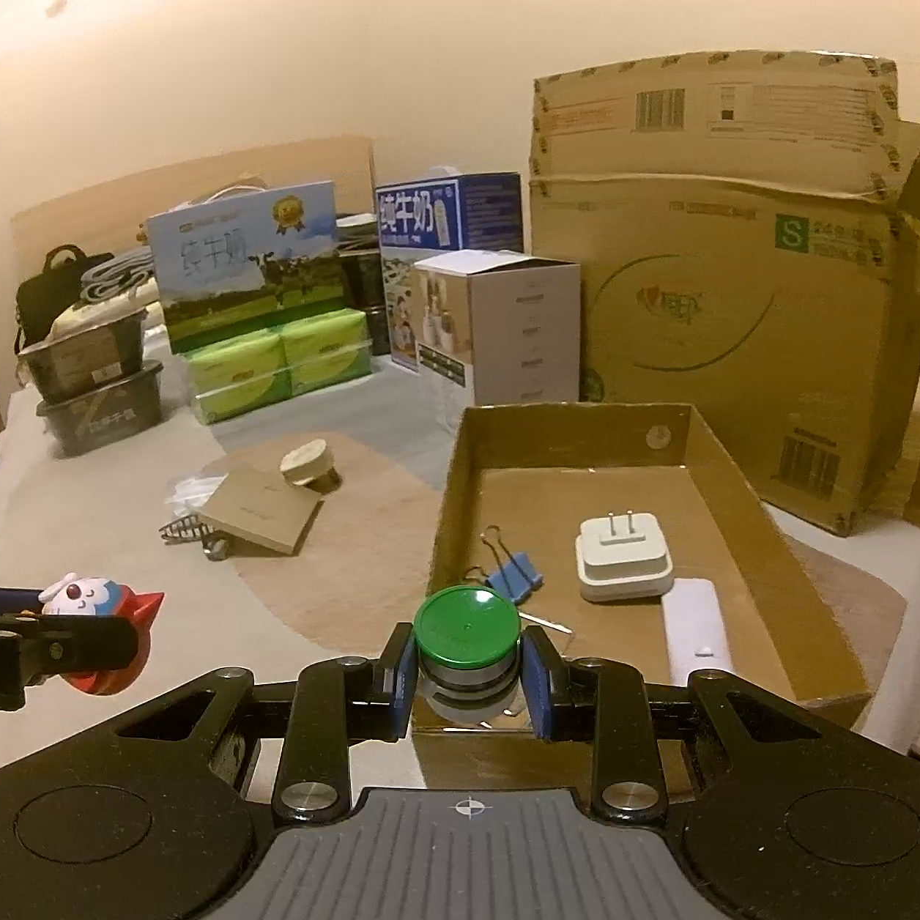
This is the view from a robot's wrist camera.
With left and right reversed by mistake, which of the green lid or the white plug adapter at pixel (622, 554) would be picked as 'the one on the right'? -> the green lid
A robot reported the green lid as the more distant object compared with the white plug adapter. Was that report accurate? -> no
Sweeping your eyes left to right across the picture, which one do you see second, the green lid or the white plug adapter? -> the white plug adapter
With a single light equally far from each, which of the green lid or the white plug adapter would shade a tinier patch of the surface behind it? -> the green lid
